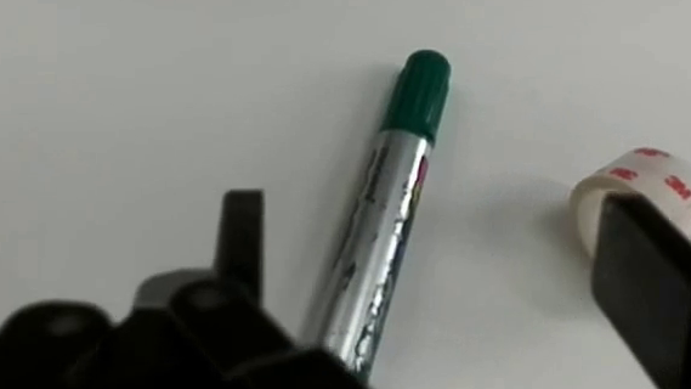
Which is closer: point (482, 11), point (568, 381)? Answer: It looks like point (568, 381) is nearer.
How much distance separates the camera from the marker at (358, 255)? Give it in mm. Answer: Depth: 262mm.
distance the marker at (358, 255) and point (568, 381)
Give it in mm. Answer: They're about 71mm apart.
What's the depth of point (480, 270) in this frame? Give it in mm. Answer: I'd estimate 275mm.
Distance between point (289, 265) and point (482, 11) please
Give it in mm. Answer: About 118mm, straight-line.
